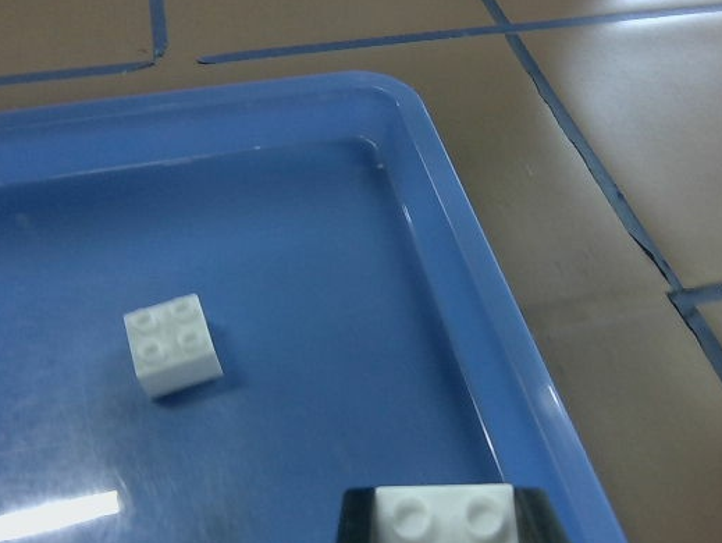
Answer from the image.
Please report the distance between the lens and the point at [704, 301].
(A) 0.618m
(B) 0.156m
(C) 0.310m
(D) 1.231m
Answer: (C) 0.310m
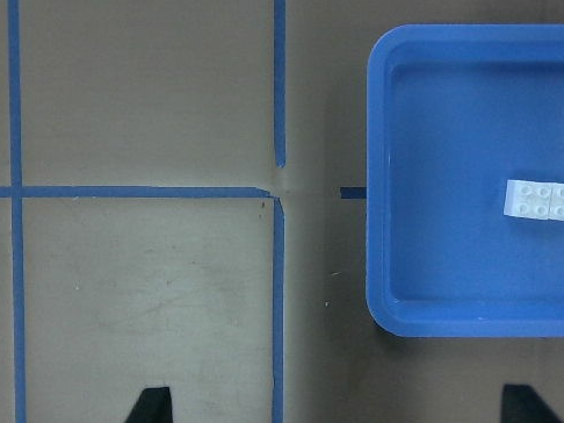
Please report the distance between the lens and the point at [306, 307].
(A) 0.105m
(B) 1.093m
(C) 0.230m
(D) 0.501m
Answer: (D) 0.501m
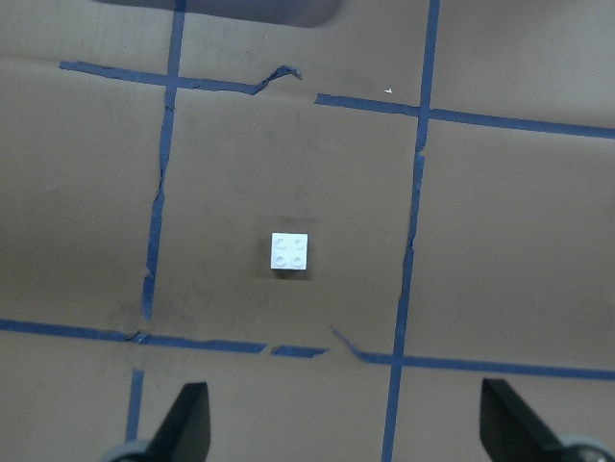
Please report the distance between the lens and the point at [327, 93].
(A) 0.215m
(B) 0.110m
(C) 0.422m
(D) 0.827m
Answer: (C) 0.422m
